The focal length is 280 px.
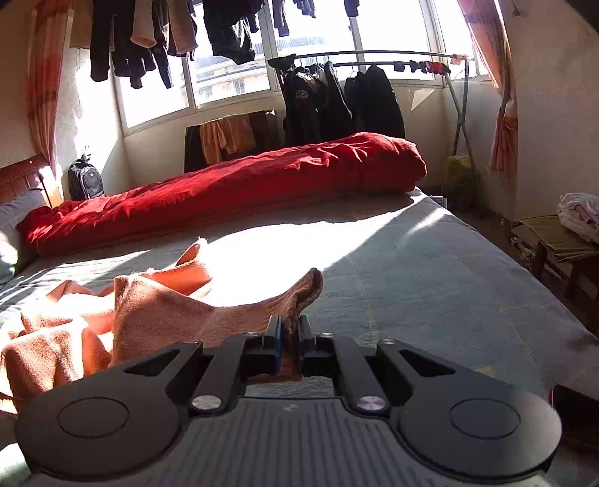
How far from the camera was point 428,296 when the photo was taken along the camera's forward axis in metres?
0.366

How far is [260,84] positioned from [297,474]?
8.704 feet

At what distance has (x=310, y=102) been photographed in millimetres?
1364

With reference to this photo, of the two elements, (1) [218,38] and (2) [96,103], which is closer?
(1) [218,38]

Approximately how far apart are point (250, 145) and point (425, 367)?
6.060ft

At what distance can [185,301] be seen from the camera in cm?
25.5

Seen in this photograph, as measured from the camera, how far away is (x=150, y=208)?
0.821m

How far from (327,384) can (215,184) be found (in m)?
0.710

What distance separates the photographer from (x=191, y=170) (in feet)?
5.958

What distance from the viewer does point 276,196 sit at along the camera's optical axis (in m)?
0.787

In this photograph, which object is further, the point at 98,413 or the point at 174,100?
the point at 174,100

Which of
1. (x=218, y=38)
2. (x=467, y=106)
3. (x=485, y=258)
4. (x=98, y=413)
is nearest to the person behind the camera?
(x=98, y=413)

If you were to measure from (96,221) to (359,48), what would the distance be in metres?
2.428

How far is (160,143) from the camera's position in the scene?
2.287 meters

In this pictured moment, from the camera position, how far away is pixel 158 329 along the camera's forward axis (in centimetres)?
22.8

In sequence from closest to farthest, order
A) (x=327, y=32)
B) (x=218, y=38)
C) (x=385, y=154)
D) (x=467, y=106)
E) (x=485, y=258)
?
(x=485, y=258) → (x=385, y=154) → (x=218, y=38) → (x=467, y=106) → (x=327, y=32)

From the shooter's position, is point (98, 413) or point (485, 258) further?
point (485, 258)

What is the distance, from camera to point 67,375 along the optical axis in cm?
22.0

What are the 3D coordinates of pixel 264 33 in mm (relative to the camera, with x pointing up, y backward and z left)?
(1975, -1869, 219)

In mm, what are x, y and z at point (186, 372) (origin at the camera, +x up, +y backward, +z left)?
(-33, -71, 29)

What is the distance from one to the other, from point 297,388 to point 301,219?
509 mm

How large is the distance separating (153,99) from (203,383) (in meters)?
2.881

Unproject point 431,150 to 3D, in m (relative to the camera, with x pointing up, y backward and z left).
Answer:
(0.999, -2.232, -1.328)
